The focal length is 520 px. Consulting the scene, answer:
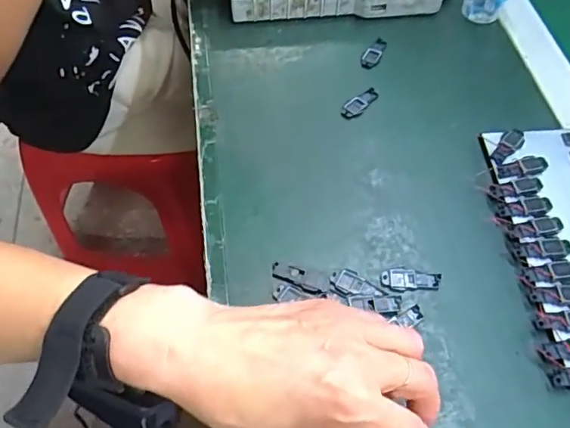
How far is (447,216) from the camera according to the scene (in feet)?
1.238

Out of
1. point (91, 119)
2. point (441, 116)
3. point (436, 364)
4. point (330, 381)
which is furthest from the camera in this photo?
point (91, 119)

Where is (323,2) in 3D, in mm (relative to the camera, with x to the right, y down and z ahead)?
(37, -201, 489)

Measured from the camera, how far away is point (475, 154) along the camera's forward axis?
0.405m

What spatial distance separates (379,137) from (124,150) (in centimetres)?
46.0

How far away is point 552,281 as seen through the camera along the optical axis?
34.4 cm

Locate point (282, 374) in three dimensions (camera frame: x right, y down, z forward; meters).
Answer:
(-0.001, 0.074, 0.238)

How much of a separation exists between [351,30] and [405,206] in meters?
0.203

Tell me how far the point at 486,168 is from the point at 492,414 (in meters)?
0.182

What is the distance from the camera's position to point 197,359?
0.244 meters

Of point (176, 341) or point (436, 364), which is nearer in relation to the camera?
point (176, 341)

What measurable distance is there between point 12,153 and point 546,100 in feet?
4.101

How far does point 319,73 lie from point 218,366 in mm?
294

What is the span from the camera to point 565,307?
334 millimetres

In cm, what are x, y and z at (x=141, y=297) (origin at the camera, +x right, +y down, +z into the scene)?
(-7.3, 4.3, 26.4)

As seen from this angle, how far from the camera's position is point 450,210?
0.380 metres

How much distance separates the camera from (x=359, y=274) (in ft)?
1.156

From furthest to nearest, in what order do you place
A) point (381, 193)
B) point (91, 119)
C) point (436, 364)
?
point (91, 119), point (381, 193), point (436, 364)

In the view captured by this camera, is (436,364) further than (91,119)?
No

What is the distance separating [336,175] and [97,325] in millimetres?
216

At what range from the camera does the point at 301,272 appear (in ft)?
1.157

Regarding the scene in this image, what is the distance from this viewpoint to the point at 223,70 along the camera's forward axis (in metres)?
0.459
